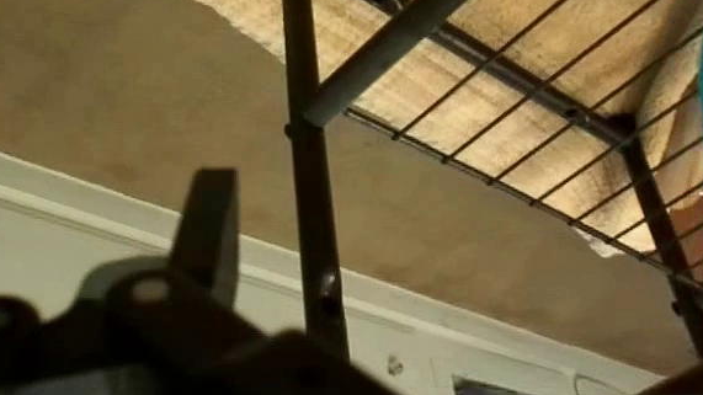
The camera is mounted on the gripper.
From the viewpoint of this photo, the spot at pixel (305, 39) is 0.40 metres away.
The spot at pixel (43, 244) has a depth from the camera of 1.70 metres.
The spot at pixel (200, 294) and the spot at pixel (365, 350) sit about 2.02 metres from each other.
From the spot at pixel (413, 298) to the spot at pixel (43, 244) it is 0.97 metres.
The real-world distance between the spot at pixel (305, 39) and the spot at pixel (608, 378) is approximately 2.48 metres.
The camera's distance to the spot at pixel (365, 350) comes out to 2.11 metres.
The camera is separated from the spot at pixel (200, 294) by 0.12 metres.
